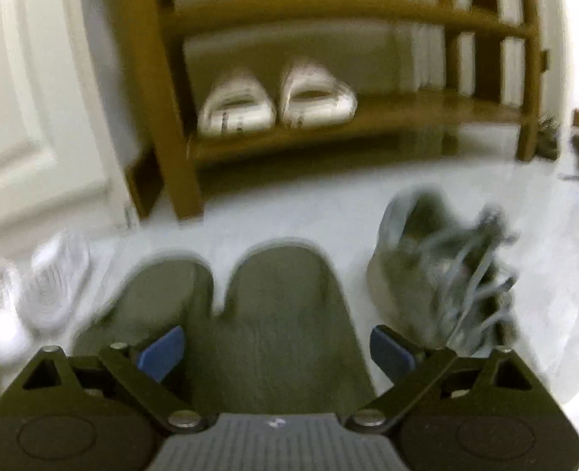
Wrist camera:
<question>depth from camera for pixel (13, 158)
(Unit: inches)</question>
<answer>12.8 in</answer>
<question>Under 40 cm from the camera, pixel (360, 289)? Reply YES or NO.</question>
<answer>YES</answer>
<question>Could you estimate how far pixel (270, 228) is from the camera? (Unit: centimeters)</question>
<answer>38.3 cm</answer>
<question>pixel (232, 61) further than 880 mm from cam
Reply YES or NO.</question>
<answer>NO</answer>
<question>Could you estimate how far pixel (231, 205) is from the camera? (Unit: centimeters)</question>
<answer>45.3 cm</answer>
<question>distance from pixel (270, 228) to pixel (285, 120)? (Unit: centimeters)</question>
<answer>15.3 cm</answer>
